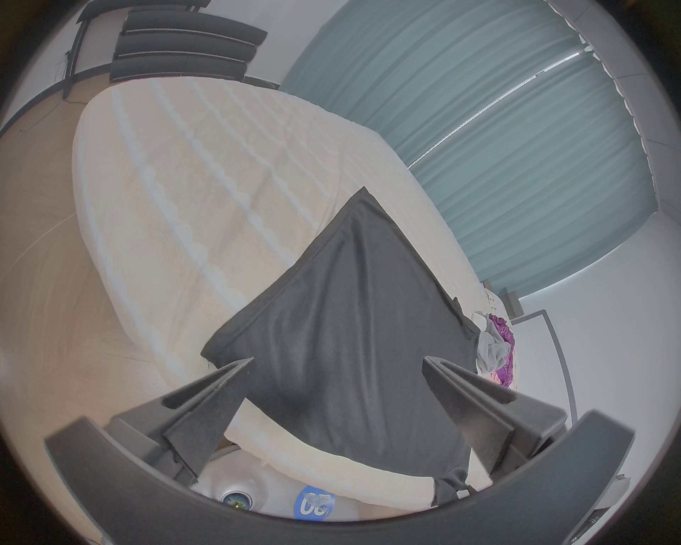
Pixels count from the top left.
### closest to cam between the spot at pixel (370, 323) and the spot at pixel (235, 404)?
[1] the spot at pixel (370, 323) [2] the spot at pixel (235, 404)
[2]

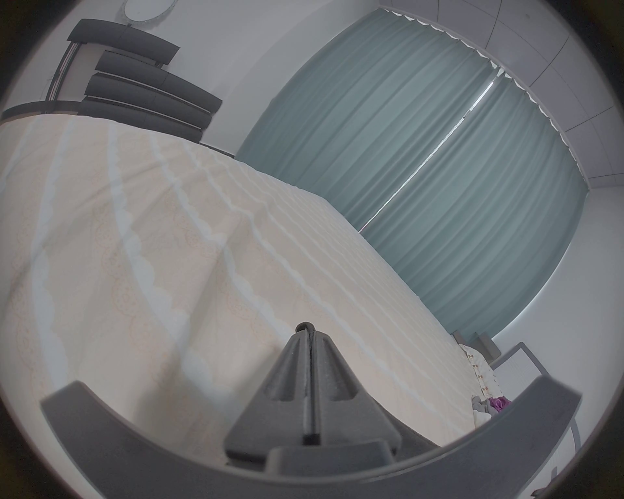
### closest to cam between the spot at pixel (178, 124) and the spot at pixel (449, 342)?
[1] the spot at pixel (449, 342) [2] the spot at pixel (178, 124)
[1]

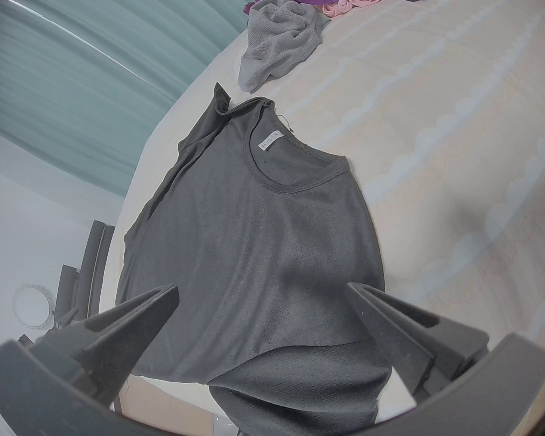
### closest to cam between the spot at pixel (231, 311) and the spot at pixel (97, 126)?
[1] the spot at pixel (231, 311) [2] the spot at pixel (97, 126)
[1]

